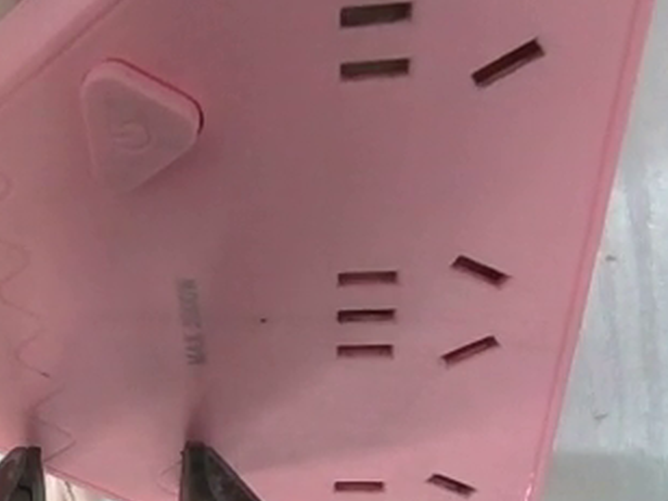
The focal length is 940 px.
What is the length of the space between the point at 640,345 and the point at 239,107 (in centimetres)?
9.3

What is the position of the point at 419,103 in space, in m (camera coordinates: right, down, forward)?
(0.009, -0.017, 0.116)

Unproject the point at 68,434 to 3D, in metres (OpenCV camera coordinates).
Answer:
(-0.042, 0.029, 0.144)

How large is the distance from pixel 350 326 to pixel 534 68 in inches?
1.65

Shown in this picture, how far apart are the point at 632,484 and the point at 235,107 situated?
11.9 cm

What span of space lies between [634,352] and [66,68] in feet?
0.369

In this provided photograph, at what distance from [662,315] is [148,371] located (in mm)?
87

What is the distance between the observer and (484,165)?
12.2 centimetres

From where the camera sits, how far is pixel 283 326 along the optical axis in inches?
5.31

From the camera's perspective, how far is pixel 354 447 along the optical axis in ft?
0.493

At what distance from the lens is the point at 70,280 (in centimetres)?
12.6

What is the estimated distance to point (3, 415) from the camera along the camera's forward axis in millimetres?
141

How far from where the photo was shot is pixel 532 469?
0.505 ft

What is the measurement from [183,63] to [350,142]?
2.3cm

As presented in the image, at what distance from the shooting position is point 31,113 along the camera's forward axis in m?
0.111

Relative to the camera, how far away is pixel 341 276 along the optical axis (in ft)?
0.429

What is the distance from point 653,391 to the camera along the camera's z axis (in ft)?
0.585

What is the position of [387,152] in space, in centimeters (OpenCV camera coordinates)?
(0.6, -1.2, 12.0)
